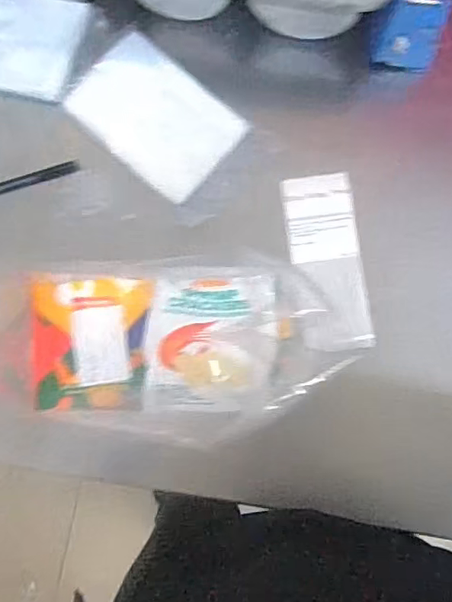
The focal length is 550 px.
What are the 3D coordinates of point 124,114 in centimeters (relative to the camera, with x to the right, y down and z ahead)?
(-9.4, -17.5, 54.0)

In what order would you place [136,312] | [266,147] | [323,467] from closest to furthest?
1. [136,312]
2. [266,147]
3. [323,467]

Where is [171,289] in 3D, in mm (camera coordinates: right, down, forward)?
(-38, -7, 413)

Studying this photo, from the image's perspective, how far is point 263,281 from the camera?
0.411 metres

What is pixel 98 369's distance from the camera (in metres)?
0.434

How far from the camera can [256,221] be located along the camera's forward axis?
1.686ft

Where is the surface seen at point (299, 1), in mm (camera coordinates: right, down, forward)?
(66, -254, 479)

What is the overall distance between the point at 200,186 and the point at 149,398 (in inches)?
8.77

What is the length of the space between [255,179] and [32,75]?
233 millimetres

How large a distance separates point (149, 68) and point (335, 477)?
1.608ft

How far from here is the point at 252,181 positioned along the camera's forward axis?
0.525 metres

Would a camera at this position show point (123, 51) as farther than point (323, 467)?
No

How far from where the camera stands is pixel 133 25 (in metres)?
0.552

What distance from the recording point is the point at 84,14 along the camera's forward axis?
554mm

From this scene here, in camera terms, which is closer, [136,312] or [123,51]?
[136,312]

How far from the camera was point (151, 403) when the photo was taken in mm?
400

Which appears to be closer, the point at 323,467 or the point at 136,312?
the point at 136,312

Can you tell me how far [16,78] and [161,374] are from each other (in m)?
0.335

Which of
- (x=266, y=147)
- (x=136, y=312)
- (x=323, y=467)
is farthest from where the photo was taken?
(x=323, y=467)

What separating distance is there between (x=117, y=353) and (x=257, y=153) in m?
0.236

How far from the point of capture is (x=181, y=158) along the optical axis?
1.755ft

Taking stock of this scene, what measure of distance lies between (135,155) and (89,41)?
121 millimetres

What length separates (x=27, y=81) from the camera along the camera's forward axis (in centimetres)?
54.1
